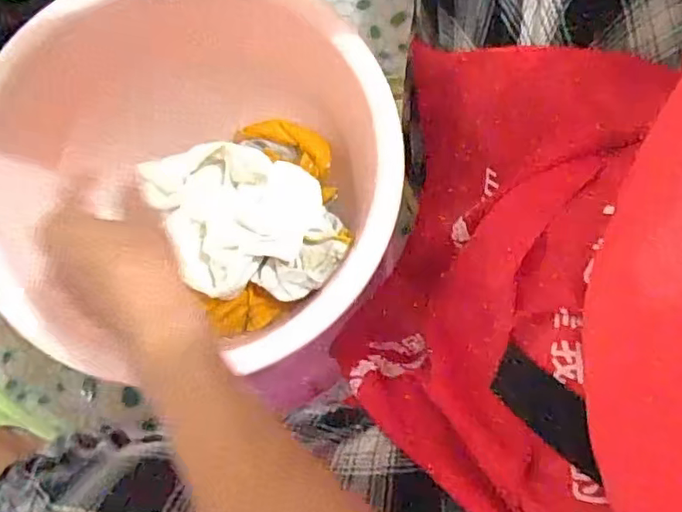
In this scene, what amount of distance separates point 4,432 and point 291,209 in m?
0.469

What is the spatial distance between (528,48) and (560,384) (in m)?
0.238

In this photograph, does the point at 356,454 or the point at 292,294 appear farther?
the point at 292,294

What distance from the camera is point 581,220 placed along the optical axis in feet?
1.226

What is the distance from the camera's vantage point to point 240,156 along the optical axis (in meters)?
0.588

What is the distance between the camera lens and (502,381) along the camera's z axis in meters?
0.365

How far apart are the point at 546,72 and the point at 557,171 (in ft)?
0.235

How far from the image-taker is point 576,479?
0.325 m

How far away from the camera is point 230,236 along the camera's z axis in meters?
0.540

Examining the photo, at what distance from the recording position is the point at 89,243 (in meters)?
0.331

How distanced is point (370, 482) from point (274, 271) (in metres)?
0.227

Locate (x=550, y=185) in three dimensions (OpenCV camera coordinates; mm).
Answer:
(146, -50, 415)

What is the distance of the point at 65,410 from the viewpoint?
789 millimetres

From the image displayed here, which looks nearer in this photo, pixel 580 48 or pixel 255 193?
pixel 580 48

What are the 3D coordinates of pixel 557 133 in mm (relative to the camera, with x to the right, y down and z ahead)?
(156, -89, 429)

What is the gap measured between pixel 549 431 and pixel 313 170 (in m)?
0.377

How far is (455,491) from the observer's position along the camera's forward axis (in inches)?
14.63

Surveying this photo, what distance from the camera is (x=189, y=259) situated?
561mm

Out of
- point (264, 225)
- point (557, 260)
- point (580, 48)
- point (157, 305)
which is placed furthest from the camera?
point (264, 225)

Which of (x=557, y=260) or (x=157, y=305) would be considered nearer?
(x=157, y=305)

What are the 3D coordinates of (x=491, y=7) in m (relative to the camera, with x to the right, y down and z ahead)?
(0.109, -0.180, 0.430)

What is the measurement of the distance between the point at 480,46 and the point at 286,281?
26.3cm

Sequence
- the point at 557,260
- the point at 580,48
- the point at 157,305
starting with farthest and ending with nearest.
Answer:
the point at 580,48, the point at 557,260, the point at 157,305
